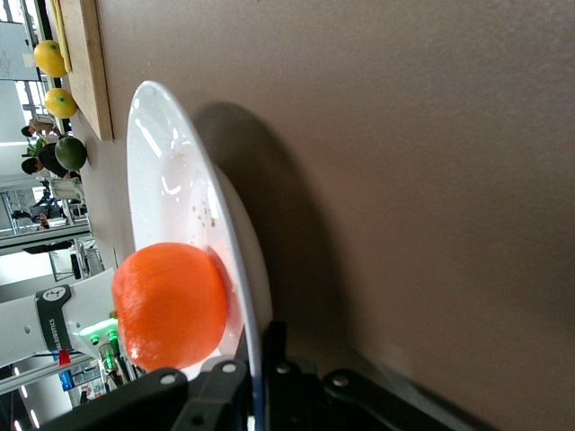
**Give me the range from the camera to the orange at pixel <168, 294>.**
The depth is 6.9 in.

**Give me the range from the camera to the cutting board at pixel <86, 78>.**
The depth is 18.6 in.

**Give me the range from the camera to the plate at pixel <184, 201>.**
The depth is 9.0 in.

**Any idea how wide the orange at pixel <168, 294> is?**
That'd be about 2.2 in.

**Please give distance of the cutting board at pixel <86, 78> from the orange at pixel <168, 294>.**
Just about 17.0 in.

